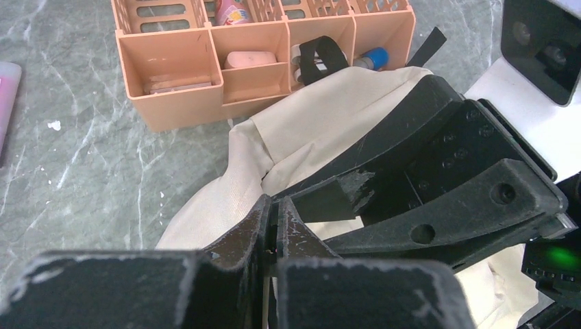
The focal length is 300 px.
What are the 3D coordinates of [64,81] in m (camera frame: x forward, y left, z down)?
(0.328, 0.252, -0.095)

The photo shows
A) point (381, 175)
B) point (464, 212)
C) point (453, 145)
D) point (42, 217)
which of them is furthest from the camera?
point (42, 217)

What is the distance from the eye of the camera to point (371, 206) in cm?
18.2

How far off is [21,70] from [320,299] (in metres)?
0.43

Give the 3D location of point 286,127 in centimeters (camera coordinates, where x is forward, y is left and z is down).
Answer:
(29.2, 0.3, -3.8)

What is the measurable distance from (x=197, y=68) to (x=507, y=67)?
300mm

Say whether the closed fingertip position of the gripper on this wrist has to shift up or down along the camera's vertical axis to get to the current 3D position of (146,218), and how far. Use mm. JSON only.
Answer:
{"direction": "down", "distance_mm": 39}

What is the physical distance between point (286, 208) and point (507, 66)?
0.12 metres

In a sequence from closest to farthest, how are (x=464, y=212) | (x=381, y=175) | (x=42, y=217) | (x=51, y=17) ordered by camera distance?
1. (x=464, y=212)
2. (x=381, y=175)
3. (x=42, y=217)
4. (x=51, y=17)

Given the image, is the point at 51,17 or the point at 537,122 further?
the point at 51,17

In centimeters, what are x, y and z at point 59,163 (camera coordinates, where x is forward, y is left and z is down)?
(30.8, 24.2, -0.3)

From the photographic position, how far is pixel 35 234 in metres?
0.29

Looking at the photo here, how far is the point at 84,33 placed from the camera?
0.34 m

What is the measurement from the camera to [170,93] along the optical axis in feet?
0.86

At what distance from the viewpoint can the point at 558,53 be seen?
0.359ft

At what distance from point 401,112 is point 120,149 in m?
0.30

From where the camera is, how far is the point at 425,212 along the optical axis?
4.84 inches

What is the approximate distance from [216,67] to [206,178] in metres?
0.12

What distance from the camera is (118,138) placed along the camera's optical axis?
32.7 cm

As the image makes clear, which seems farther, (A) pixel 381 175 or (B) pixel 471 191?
(A) pixel 381 175

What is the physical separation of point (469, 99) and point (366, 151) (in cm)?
5.2

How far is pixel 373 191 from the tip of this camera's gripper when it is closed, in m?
0.06

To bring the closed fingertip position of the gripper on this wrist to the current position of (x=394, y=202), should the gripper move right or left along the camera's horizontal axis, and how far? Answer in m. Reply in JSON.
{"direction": "right", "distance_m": 0.066}

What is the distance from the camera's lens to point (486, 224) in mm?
109

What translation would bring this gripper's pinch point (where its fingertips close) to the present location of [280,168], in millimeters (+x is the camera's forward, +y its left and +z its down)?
(136, 3, -16)

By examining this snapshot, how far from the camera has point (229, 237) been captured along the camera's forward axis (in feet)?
0.30

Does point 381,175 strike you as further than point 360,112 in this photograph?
No
